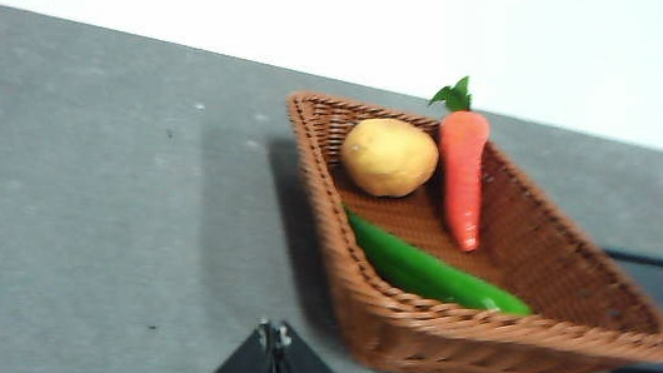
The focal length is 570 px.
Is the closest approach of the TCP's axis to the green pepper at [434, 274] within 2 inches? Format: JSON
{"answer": false}
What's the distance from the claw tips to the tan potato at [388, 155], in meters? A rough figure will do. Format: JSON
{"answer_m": 0.33}
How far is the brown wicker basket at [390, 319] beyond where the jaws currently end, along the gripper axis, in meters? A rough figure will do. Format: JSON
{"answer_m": 0.11}
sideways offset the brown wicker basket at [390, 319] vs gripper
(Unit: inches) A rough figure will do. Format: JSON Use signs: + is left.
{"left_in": -2}
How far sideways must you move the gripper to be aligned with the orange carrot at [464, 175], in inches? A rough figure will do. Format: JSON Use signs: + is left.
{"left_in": -6}
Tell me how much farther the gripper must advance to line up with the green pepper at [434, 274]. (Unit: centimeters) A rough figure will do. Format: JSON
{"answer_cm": 19}
